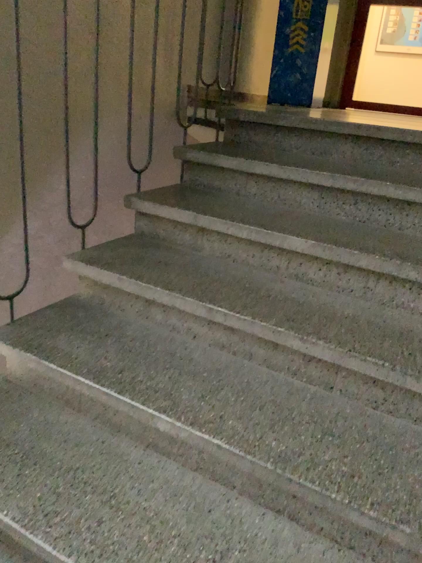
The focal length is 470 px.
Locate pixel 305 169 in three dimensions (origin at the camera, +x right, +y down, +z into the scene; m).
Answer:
(0.36, -0.40, 1.75)

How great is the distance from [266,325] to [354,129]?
103 cm

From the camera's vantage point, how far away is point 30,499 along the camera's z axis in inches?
41.7

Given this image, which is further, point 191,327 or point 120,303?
point 120,303

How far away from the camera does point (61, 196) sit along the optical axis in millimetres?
2010

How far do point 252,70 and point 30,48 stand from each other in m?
2.48

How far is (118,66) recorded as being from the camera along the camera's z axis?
2.17m

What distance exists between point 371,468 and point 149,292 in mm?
774

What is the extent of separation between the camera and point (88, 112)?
2.04 m

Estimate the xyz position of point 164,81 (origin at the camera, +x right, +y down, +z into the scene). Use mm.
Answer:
(-272, -1163, 2811)

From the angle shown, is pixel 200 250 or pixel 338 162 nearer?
pixel 200 250

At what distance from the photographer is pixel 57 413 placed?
4.34ft

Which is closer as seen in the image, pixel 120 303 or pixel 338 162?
pixel 120 303

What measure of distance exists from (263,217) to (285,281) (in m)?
0.29

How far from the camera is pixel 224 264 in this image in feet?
5.33

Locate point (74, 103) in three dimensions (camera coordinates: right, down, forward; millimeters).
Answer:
(-563, -715, 1949)

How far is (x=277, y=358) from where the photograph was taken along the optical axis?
131 centimetres

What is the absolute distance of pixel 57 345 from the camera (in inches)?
53.5

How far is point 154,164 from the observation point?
2.71 meters

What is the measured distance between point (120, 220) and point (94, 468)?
1588mm

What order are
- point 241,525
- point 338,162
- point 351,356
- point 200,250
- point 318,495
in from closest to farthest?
1. point 318,495
2. point 241,525
3. point 351,356
4. point 200,250
5. point 338,162

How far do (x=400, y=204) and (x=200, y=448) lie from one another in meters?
1.05

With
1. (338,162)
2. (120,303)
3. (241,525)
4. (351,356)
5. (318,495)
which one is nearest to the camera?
(318,495)
